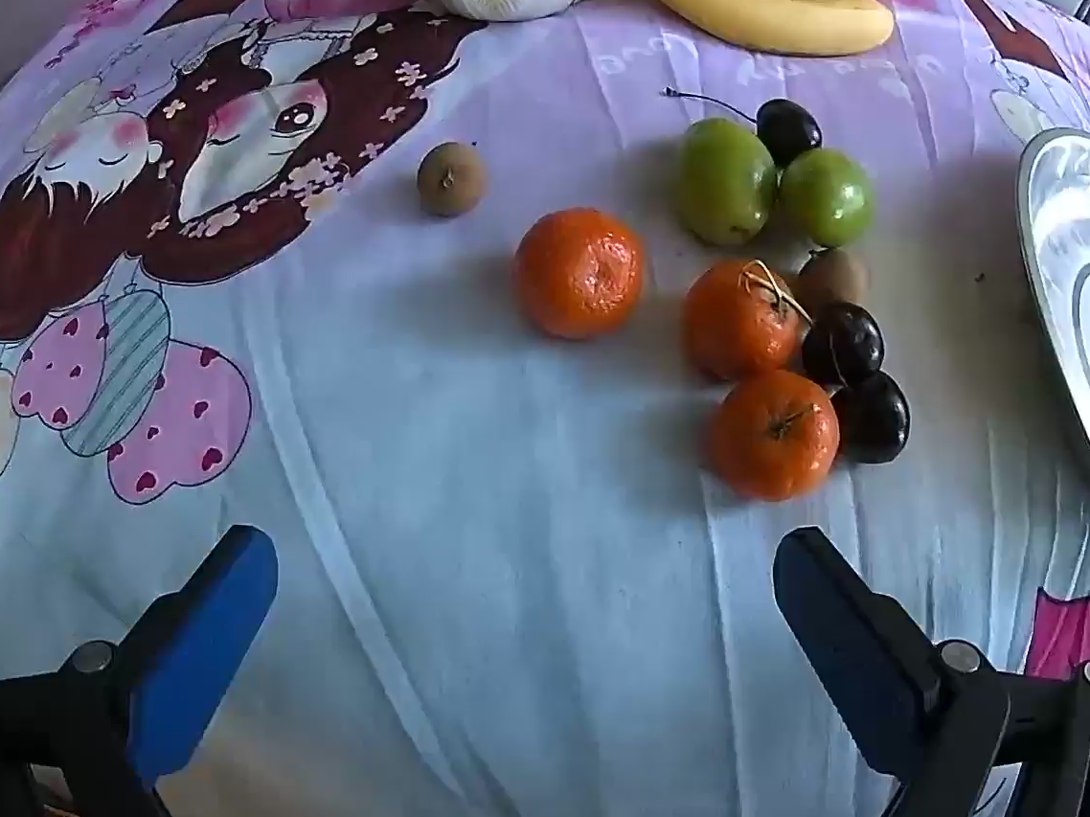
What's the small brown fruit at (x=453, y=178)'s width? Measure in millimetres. 25mm.
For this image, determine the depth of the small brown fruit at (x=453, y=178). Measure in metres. 0.200m.
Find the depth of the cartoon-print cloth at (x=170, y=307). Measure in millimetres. 207mm.
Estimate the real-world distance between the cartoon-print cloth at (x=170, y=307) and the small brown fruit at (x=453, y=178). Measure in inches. 5.0in.
